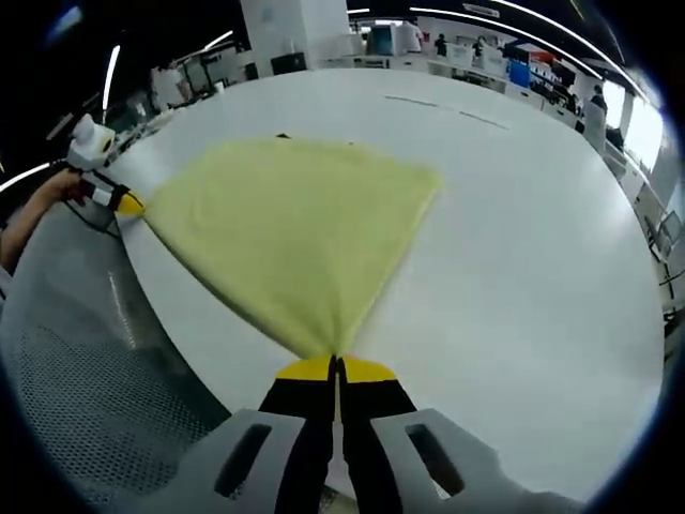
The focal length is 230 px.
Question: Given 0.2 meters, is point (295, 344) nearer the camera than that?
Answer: yep

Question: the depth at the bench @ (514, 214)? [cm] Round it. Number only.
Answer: 17

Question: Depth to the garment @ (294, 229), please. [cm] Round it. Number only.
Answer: 19

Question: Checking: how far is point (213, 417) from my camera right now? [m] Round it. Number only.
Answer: 0.10

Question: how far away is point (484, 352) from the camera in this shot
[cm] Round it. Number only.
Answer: 11

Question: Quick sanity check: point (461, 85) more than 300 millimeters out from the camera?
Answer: yep

